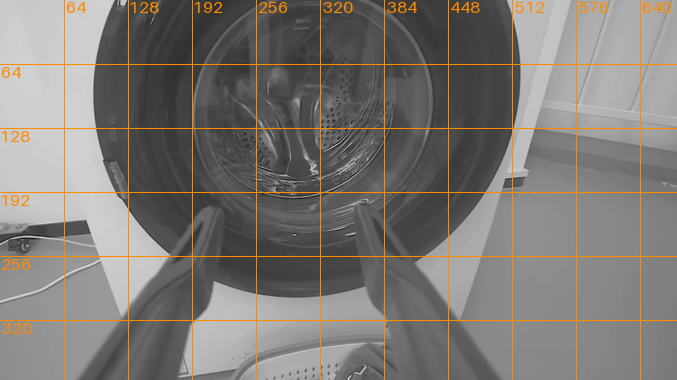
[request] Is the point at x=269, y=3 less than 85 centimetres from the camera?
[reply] Yes.
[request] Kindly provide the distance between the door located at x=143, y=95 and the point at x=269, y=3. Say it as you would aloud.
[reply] Seventeen centimetres.
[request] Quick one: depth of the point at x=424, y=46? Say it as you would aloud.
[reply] Thirty-nine centimetres.
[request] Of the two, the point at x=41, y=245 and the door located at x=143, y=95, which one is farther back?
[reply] The point at x=41, y=245.
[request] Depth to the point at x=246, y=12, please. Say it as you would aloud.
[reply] Thirty-four centimetres.
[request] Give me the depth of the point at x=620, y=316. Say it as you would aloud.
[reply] Seventy-nine centimetres.
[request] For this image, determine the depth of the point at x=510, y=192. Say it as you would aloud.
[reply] One hundred thirty-one centimetres.
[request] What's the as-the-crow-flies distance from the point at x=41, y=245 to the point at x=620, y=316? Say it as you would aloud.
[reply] One hundred fifty-seven centimetres.
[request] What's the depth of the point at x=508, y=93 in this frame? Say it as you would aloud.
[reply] Forty-one centimetres.
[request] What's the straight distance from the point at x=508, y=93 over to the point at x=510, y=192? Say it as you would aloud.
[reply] One hundred centimetres.
